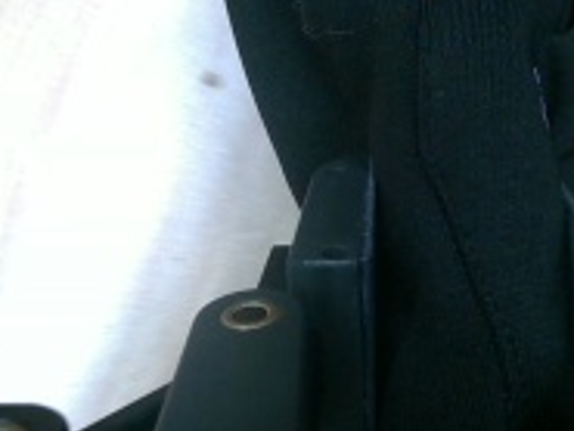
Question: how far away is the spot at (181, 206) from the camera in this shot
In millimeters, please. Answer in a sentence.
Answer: From the viewpoint of this photo, the spot at (181, 206) is 152mm away.

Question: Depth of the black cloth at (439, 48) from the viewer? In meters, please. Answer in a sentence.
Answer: Measured from the camera, the black cloth at (439, 48) is 0.098m away.

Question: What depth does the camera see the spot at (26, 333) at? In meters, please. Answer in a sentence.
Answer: The spot at (26, 333) has a depth from the camera of 0.149m.

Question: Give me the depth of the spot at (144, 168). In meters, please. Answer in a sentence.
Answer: The distance between the lens and the spot at (144, 168) is 0.155m.

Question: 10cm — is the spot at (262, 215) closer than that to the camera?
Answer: Nope.

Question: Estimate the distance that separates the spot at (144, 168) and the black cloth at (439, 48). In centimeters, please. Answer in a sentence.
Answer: The distance of the spot at (144, 168) from the black cloth at (439, 48) is about 7.9cm.

